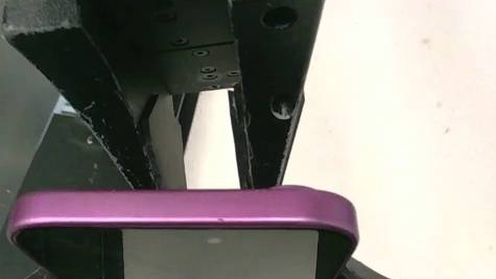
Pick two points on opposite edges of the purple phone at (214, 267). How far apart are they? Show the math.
Real size ≈ 6.9 cm
Edges: (50, 271), (342, 265)
Apparent size = √((342 − 50)² + (271 − 265)²) = 292 px
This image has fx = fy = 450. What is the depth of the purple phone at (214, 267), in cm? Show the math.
Depth = focal length × real size ÷ apparent size = 450 × 6.9 ÷ 292 = 10.6 cm
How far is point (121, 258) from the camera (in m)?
0.103
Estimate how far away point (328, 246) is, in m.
0.095
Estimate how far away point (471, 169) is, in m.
0.458
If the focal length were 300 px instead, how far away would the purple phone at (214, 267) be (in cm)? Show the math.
Depth = focal length × real size ÷ apparent size = 300 × 6.9 ÷ 292 = 7.1 cm
